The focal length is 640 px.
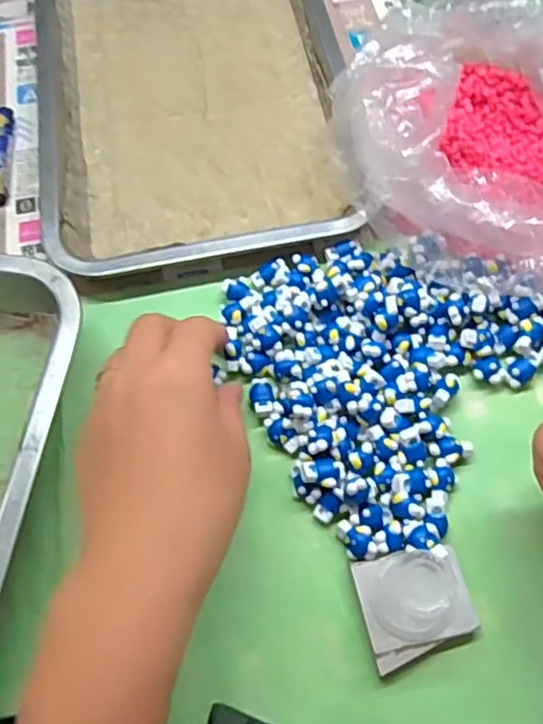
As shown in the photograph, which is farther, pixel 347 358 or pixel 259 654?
pixel 347 358

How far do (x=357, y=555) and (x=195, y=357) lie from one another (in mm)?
124

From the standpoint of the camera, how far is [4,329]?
376 millimetres

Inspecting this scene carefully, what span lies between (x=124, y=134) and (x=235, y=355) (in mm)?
197

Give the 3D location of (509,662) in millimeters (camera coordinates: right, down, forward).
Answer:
(107, 135, 287)

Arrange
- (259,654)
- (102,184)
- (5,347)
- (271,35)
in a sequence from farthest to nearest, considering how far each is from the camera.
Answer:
(271,35), (102,184), (5,347), (259,654)

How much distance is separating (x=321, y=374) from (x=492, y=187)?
143mm

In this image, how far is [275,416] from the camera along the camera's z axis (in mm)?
337

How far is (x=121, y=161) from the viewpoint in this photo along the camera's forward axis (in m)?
0.433

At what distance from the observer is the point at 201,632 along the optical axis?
11.49 inches

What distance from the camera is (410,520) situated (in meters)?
0.306

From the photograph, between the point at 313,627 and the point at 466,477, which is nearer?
the point at 313,627

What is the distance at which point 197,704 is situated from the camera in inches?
10.76

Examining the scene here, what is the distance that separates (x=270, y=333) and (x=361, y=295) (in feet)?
0.181

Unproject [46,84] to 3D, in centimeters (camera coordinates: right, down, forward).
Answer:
(-15.5, -19.2, 44.2)

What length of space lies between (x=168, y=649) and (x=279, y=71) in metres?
0.395

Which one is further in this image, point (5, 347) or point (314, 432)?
point (5, 347)

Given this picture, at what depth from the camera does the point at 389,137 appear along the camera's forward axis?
1.062ft

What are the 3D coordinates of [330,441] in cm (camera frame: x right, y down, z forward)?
(2.9, 3.9, 31.5)

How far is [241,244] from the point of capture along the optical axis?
14.94 inches

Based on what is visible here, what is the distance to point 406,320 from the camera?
1.143ft

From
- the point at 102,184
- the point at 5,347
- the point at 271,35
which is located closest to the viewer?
the point at 5,347

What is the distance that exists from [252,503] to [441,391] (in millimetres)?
114
